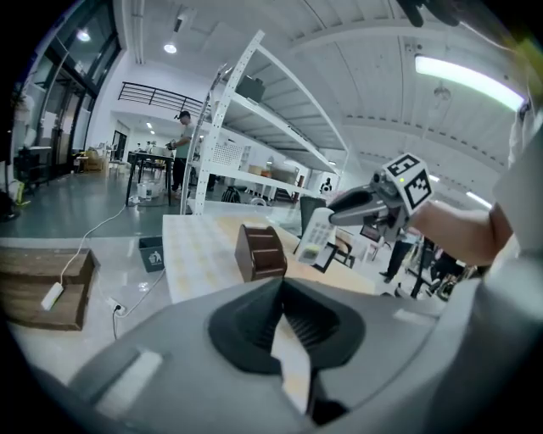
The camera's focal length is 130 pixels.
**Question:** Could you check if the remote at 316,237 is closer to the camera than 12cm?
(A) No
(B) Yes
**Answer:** (A)

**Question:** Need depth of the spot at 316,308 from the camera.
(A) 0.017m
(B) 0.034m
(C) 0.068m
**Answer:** (C)

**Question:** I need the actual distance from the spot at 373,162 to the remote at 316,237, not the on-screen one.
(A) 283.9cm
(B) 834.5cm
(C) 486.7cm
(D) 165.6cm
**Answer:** (C)

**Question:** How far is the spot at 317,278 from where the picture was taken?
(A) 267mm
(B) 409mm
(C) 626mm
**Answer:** (B)

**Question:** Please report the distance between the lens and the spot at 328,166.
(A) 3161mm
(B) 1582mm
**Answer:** (B)

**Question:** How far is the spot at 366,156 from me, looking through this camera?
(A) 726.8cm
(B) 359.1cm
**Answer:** (B)

